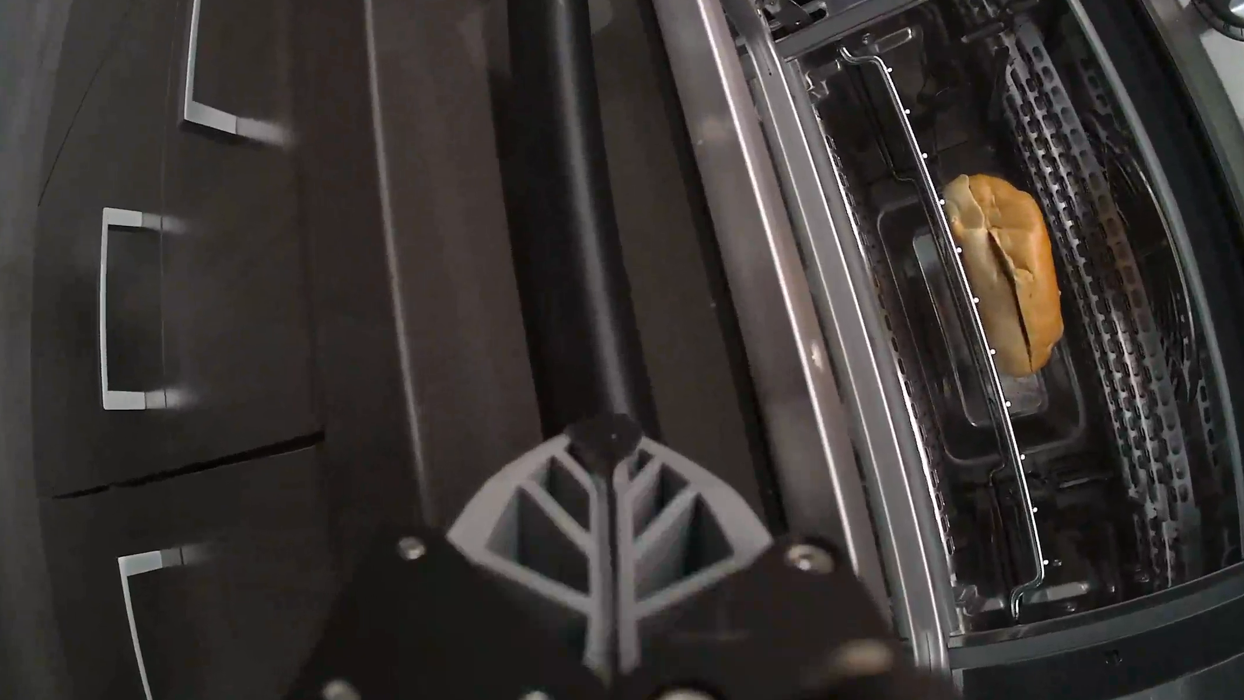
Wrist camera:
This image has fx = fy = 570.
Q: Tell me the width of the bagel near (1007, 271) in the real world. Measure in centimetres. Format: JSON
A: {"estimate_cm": 4.1}
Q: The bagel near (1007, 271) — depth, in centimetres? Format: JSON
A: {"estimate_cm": 25.9}
